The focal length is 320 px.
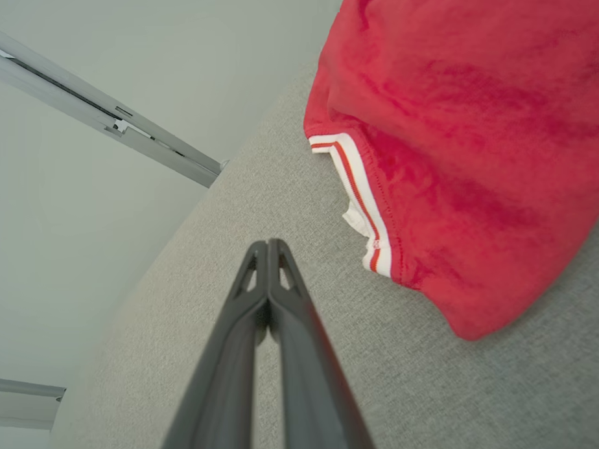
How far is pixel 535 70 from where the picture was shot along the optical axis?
136mm

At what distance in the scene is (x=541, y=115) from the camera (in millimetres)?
138

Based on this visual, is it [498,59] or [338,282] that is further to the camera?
[338,282]

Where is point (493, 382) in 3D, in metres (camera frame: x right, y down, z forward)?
(0.084, 0.069, 0.150)

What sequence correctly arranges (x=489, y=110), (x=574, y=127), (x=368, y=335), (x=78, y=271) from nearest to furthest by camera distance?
(x=574, y=127) < (x=489, y=110) < (x=368, y=335) < (x=78, y=271)

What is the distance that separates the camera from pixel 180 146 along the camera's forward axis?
718mm

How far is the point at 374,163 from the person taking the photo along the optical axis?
0.619ft

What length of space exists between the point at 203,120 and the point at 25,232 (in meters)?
0.519

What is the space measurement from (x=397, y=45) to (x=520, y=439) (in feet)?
0.627

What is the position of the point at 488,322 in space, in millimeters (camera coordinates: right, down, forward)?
(75, 39, 138)

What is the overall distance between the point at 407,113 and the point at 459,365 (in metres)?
0.125

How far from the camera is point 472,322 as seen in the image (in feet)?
0.462

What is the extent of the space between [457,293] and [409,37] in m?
0.130

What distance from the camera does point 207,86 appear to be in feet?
2.174

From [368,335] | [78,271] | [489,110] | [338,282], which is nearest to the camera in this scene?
[489,110]

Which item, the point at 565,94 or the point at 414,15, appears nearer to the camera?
the point at 565,94

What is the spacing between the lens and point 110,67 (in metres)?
0.579

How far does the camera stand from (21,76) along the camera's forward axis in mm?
524

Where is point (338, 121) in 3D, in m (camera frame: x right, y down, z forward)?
(0.029, -0.079, 0.252)

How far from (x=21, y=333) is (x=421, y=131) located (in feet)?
3.947

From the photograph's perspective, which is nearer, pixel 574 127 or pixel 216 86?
pixel 574 127

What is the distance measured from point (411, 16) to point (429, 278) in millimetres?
135

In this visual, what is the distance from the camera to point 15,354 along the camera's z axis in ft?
2.945
